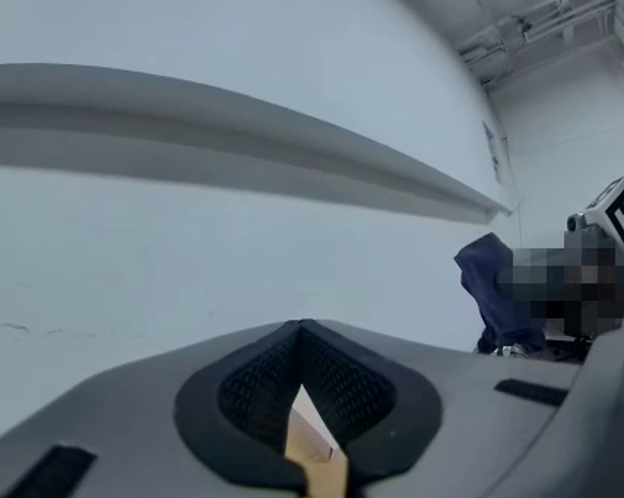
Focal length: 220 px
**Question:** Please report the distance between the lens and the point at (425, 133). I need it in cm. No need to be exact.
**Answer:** 73 cm.

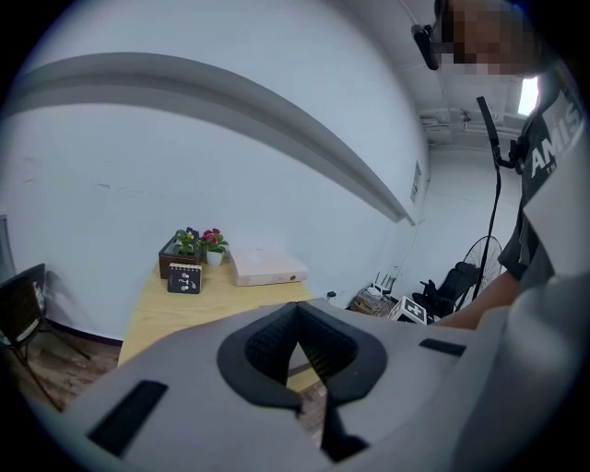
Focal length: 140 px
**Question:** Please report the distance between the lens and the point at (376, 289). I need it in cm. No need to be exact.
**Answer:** 162 cm.

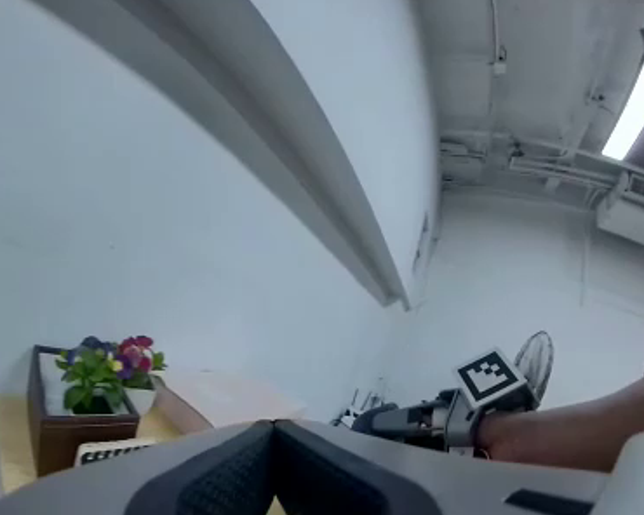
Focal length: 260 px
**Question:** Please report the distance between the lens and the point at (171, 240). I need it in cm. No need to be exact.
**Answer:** 47 cm.

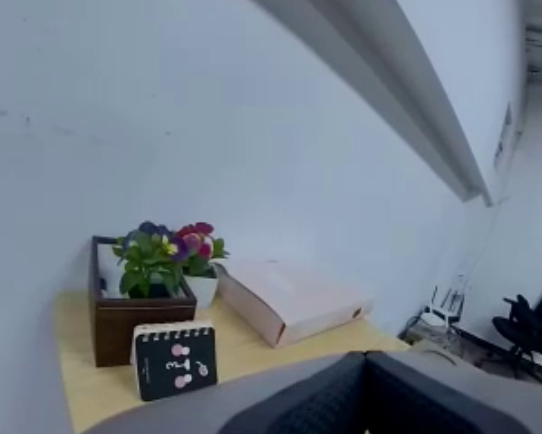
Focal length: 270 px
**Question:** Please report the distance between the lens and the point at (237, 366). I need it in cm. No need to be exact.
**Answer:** 39 cm.

